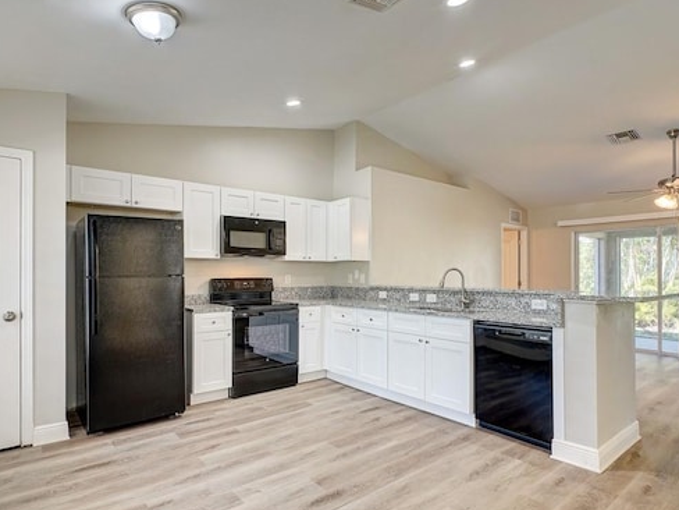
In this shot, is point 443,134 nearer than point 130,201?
No

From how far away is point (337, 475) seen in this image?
2.65 m

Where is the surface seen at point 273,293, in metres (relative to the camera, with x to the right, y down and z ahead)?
(-0.80, 0.47, 5.28)

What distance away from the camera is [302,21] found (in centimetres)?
257

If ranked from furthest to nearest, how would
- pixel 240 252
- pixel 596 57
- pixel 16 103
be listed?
pixel 240 252
pixel 596 57
pixel 16 103

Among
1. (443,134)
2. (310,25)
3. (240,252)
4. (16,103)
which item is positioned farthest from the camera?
(443,134)

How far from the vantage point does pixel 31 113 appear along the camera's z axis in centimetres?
320

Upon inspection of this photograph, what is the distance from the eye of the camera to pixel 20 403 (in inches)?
123

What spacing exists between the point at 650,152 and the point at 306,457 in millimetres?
5387

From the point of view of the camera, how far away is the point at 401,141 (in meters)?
5.98

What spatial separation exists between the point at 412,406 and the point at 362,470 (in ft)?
4.38

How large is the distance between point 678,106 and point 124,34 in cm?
490

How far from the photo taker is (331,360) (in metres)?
4.88

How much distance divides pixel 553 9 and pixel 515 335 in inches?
89.0

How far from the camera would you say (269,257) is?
498 centimetres

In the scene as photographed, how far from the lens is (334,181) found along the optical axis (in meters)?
5.90

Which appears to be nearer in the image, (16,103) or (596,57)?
(16,103)

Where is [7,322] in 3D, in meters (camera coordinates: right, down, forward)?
(-2.33, 0.48, 3.10)

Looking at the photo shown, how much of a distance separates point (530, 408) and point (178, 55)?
134 inches

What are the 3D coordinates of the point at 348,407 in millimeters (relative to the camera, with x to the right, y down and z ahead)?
(88, 1426, 3971)

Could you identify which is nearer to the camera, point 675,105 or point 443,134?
point 675,105

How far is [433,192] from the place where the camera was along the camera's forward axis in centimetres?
617

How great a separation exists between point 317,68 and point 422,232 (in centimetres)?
313
